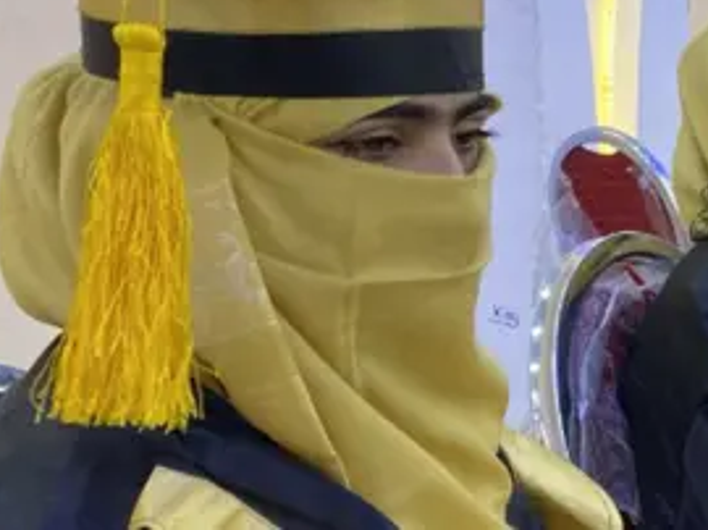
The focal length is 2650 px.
[request] Is distance camera to the yellow tassel at pixel (129, 266) smaller than 1.9 feet? (yes/no)
[reply] No.
[request] Could you estimate how far the surface at (245, 292) is from the camera in feet? Roughly is fine. Use a full sentence.
[reply] The camera sees the surface at (245, 292) at a depth of 5 feet.
[request] In this picture, how far from the camera is the surface at (100, 373) in feet? Roughly is fine. Use a full sentence.
[reply] In camera coordinates, the surface at (100, 373) has a depth of 5 feet.
[request] How far off is the surface at (258, 137) from whoever took this picture in feet? Roughly is fine. Tell me briefly.
[reply] The camera depth at the surface at (258, 137) is 5 feet.
[request] Estimate how far from the lens the surface at (208, 347) is. Report lengths in feet. Roughly is fine. Use a full sentence.
[reply] Seen from the camera, the surface at (208, 347) lies at a depth of 5 feet.
